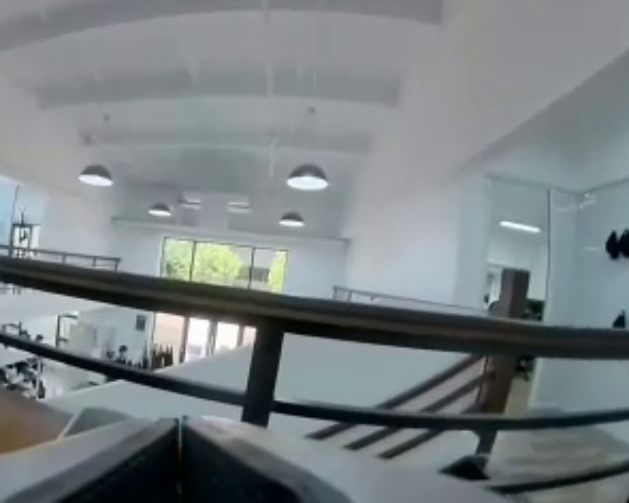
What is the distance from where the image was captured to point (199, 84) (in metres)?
3.954

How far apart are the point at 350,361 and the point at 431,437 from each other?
0.812m

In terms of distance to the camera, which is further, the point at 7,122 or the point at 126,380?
the point at 7,122

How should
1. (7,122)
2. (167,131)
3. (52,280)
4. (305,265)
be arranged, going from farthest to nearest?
(305,265)
(167,131)
(7,122)
(52,280)

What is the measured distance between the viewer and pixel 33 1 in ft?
6.393

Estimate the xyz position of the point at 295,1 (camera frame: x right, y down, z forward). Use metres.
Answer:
(0.004, -2.389, 2.734)

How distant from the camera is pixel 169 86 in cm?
388.7

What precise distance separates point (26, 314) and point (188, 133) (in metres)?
4.325

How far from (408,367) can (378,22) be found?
322.3cm

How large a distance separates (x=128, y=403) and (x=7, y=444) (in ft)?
6.649

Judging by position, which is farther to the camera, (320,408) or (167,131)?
(167,131)

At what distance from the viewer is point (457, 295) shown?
10.759ft

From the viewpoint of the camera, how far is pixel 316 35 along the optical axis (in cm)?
331.2

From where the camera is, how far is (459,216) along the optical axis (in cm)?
333.9

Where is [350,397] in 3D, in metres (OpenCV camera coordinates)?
(0.285, 0.966, 2.153)

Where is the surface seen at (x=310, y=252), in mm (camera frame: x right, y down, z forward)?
(-71, 19, 5963)

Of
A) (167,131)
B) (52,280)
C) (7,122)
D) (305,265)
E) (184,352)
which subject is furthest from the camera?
(184,352)

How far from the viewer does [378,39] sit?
3.397m

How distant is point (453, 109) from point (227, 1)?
2.361 meters

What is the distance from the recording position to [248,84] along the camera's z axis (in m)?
4.056

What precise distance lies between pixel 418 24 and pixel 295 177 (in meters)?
2.151

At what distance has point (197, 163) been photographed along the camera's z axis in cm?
534.6
